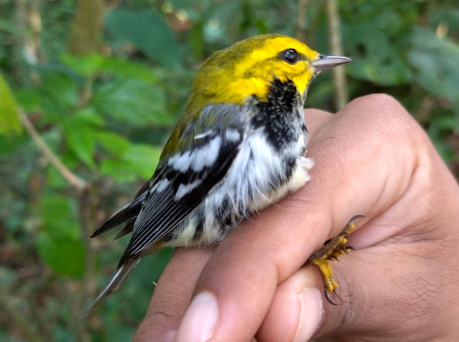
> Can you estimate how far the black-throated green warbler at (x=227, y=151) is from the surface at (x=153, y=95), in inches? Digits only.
3
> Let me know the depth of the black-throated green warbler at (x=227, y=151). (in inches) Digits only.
7
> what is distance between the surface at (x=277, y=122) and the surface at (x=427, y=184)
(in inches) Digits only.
2
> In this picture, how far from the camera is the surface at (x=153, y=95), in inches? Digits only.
9
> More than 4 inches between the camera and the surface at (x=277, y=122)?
yep
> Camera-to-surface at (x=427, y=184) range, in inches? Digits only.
8
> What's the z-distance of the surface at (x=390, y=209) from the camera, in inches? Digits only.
8
